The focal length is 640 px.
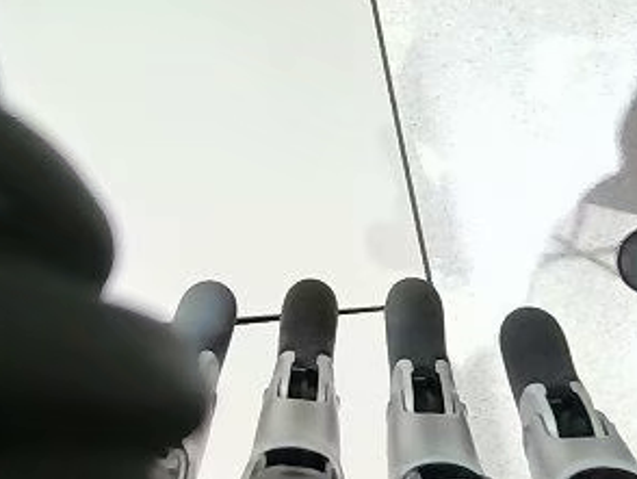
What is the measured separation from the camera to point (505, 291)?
0.579m

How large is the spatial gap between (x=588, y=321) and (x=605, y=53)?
0.756 ft

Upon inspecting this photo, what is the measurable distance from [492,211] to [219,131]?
0.338 meters

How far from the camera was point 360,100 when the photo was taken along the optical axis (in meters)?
0.525

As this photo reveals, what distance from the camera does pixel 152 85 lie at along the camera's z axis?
289 mm

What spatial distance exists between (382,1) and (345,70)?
0.193 meters

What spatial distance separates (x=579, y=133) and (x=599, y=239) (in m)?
0.094

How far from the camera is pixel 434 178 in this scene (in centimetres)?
62.3

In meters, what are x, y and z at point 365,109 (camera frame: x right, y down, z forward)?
(0.037, -0.103, 0.531)

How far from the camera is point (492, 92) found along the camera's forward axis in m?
0.611

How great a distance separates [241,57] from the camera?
1.223 ft

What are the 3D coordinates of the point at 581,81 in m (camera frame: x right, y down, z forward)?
(0.228, -0.135, 0.580)

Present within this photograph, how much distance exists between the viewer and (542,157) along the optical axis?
584mm

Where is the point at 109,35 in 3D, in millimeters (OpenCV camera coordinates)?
(-87, -84, 272)

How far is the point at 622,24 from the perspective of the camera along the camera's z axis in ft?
1.883

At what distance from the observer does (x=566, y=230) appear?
566 mm
